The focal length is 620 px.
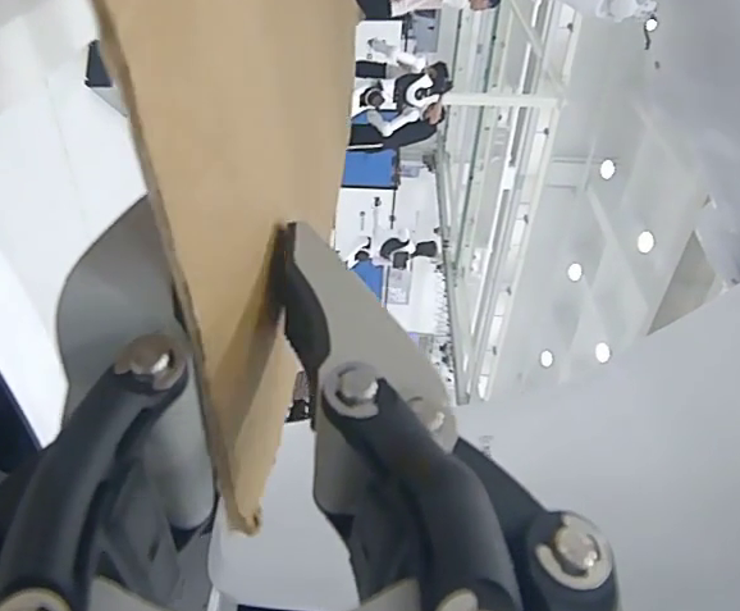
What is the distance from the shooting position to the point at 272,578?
470 mm

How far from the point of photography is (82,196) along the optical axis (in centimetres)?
158.2

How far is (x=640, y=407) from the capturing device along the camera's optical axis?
0.468 metres

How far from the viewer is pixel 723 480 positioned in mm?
410

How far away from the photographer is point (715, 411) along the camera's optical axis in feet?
1.436

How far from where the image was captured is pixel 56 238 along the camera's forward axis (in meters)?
1.446

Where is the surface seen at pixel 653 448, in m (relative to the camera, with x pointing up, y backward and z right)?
(-0.092, -0.445, 0.182)

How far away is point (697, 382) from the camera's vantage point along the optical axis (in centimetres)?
45.9

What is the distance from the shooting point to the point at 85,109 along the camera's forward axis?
156.0 centimetres

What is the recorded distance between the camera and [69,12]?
0.332 m

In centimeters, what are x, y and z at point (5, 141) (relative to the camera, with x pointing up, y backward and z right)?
(35.5, -120.0, -79.4)
